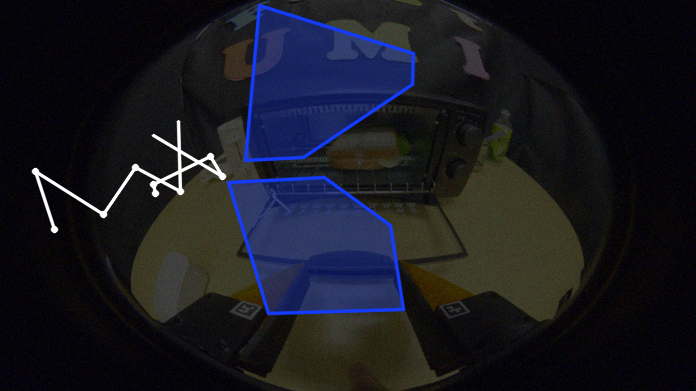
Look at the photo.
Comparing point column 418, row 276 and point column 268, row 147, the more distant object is point column 268, row 147.
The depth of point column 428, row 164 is 9.0 inches.
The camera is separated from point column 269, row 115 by 7.1 inches.
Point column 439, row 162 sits 8.6 inches from the camera.
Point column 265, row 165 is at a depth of 9.2 inches.
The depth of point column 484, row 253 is 7.2 inches.
